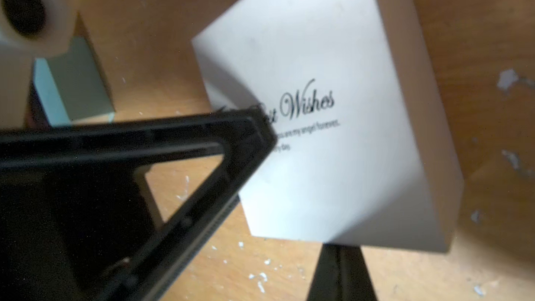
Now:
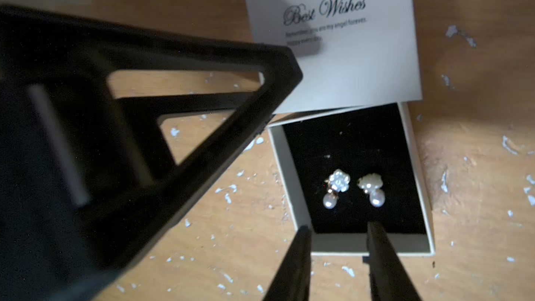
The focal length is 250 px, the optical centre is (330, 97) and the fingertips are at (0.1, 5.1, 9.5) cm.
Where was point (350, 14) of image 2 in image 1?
[316, 114]
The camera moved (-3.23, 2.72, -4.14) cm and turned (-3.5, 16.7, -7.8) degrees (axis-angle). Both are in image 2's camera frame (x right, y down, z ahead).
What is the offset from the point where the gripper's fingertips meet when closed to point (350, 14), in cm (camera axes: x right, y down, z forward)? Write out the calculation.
Same point in image 1: (316, 114)
Lens distortion: small
Corrected for the turn = (316, 114) rotated by (3.5, -16.7, 7.8) degrees = (238, 92)
Parallax in x = 238 - 350 = -112 px
Pixels from centre = 238 - 330 = -92 px
Depth = (focal length * move right - pixels from centre * move ahead) / parallax = (250 * (-3.23) - (-92) * (-4.14)) / (-112) = (-807.5 - 380.88) / (-112) = -1188.38 / (-112) = 10.6 cm
Right of the camera ~ 0.8 cm
Down from the camera ~ -3.3 cm
From the fingertips = (right, down, depth) - fingertips = (0.8, -3.3, 10.6) - (0.1, 5.1, 9.5) = (0.7, -8.4, 1.1) cm
Between the fingers? no
